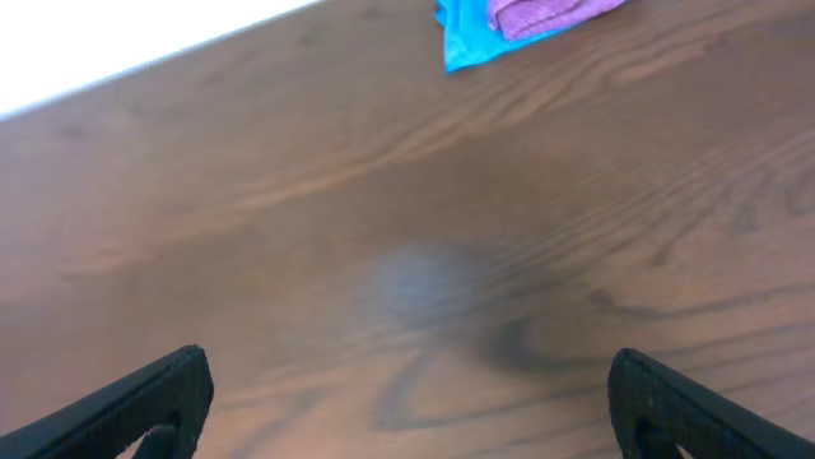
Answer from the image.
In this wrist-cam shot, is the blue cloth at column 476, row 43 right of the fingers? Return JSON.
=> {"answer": true}
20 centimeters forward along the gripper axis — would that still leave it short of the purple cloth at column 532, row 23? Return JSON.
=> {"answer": true}
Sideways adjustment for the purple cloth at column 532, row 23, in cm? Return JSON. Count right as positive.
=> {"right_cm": 13.3}
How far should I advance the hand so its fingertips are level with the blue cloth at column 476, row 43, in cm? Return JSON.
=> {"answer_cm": 41.8}
